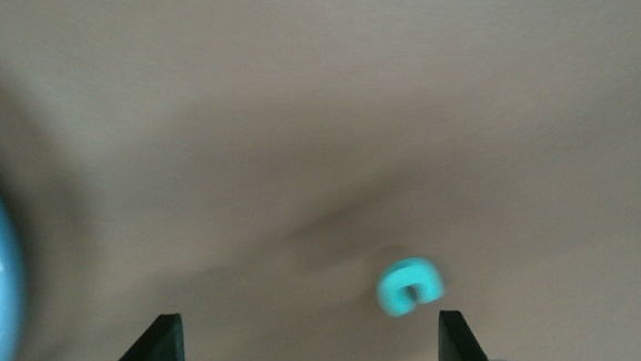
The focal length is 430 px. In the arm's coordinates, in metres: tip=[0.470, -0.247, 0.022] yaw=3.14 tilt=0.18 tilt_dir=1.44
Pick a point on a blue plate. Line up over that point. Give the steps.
Blue plate: pixel (0, 259)
Where the gripper would land: (319, 277)
Error right in the picture ≈ -0.131 m
Error up in the picture ≈ 0.018 m
Picture right, in the arm's axes = (cos(yaw), sin(yaw)) = (cos(3.14), sin(3.14)) = (-1.000, 0.002)
Picture up, in the arm's axes = (-sin(yaw), cos(yaw)) = (-0.002, -1.000)
Move = error right × picture right + error up × picture up = -0.131 × (-1.000, 0.002) + 0.018 × (-0.002, -1.000) = (0.131, -0.018) m
Target = tip + move = (0.470, -0.247) + (0.131, -0.018) = (0.601, -0.265) m
Length of the move = √(0.131² + (-0.018)²) = 0.132 m
Lined up already (within 0.02 m)? 0.132 ≥ 0.02, so no
